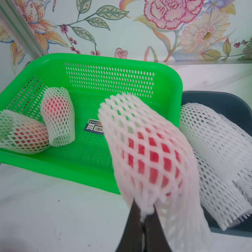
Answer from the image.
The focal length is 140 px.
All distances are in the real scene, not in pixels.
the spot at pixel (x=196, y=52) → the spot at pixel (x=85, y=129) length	415 mm.
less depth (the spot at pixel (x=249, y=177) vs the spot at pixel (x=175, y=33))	The spot at pixel (x=249, y=177).
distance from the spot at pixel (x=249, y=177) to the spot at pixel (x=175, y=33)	398 mm.
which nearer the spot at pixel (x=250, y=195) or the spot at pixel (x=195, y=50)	The spot at pixel (x=250, y=195).
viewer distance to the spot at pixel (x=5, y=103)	331 mm.
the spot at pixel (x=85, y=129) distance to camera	364 mm.
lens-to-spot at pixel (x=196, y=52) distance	436 mm.
